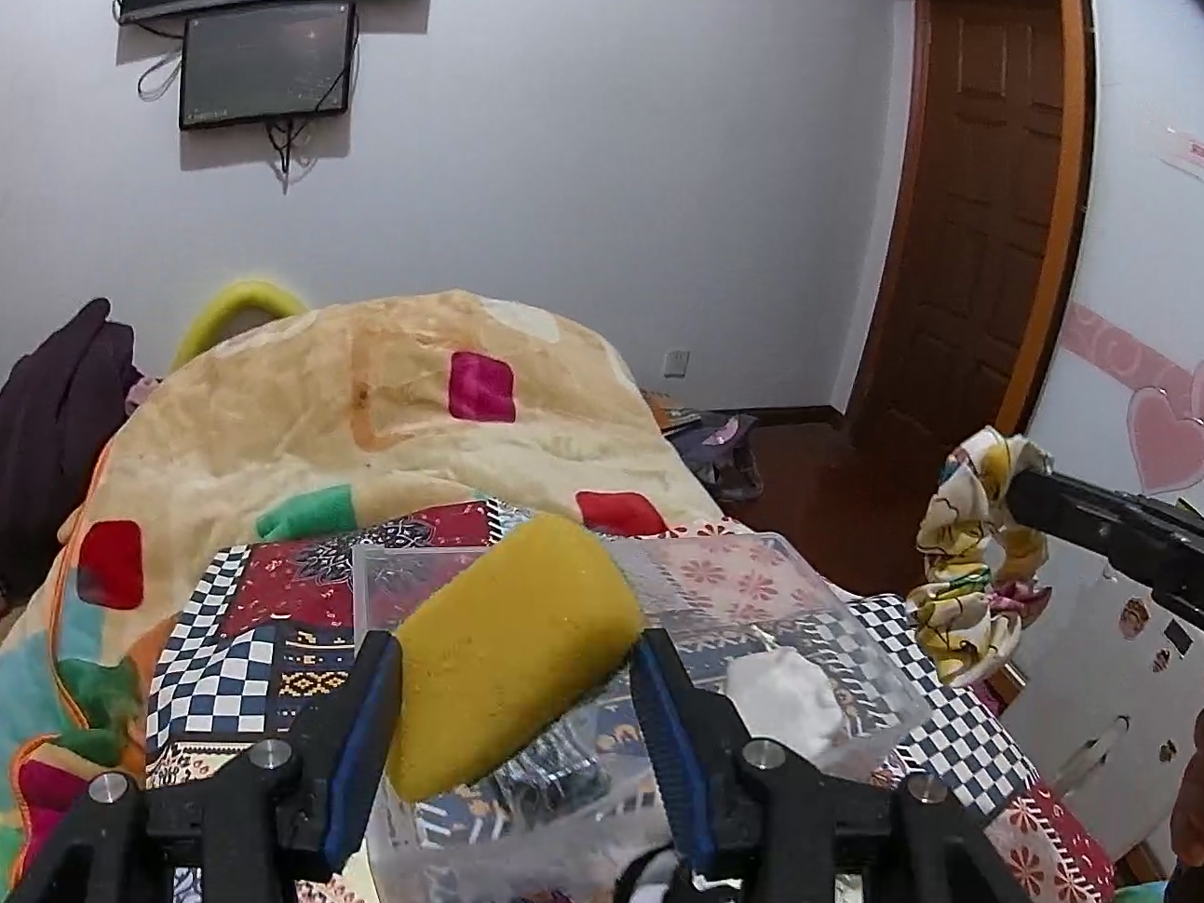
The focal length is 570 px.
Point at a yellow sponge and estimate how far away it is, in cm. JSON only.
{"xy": [542, 619], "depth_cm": 11.3}
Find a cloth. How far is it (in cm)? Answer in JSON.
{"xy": [60, 404], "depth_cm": 55.1}
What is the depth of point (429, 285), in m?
1.406
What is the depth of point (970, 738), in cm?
28.0
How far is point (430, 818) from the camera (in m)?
0.227
